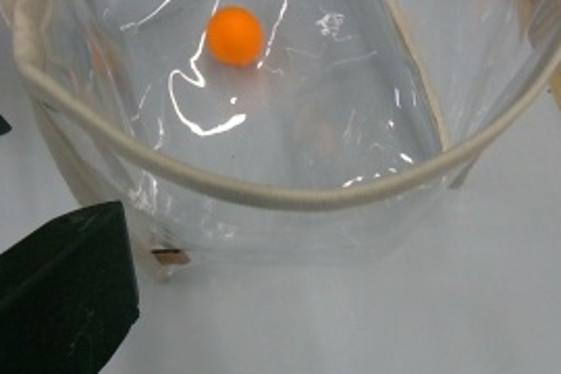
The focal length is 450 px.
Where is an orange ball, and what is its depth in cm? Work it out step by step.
Pixel: (233, 28)
Endpoints: (234, 7), (234, 65)
Size in pixels = 65 - 7 = 58 px
Real size ~ 4.1 cm
Depth = focal length * real size / size in pixels = 450 * 4.1 / 58 = 31.8 cm
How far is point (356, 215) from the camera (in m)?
0.330
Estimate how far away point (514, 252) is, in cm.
33.0
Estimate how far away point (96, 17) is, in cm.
34.2
